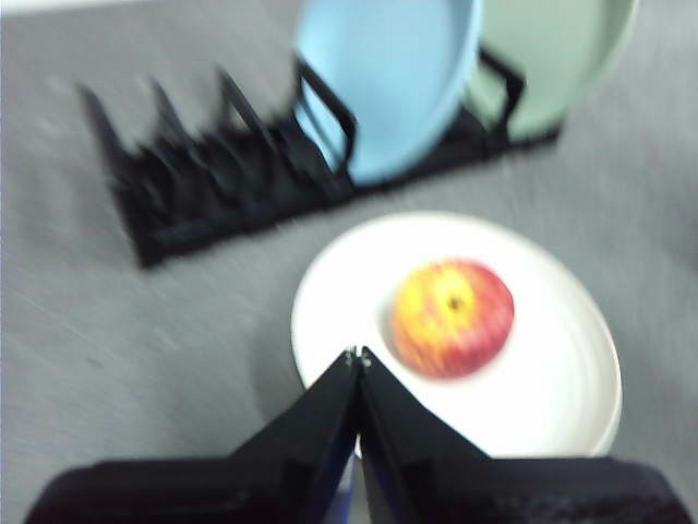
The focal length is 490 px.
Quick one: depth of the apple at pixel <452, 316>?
276 mm

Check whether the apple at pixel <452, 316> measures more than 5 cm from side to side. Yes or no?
Yes

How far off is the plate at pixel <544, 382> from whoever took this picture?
312 mm

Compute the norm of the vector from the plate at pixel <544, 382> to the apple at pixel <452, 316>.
86 mm

